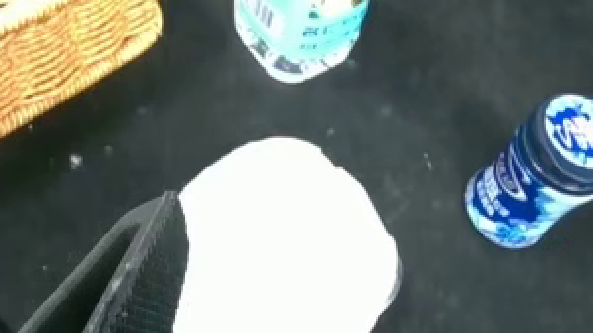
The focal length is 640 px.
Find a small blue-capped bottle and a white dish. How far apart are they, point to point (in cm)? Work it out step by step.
Small blue-capped bottle: at (550, 174), depth ≈ 28.2 cm
White dish: at (286, 263), depth ≈ 27.2 cm
Difference in the image plane ≈ 12.2 cm
Depth difference = 28.2 − 27.2 = 1.0 cm
Distance = √(difference in the image plane² + depth difference²) = √(12.2² + 1.0²) = 12.2 cm
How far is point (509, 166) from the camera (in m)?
0.304
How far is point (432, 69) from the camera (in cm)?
37.6
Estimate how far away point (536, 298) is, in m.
0.332
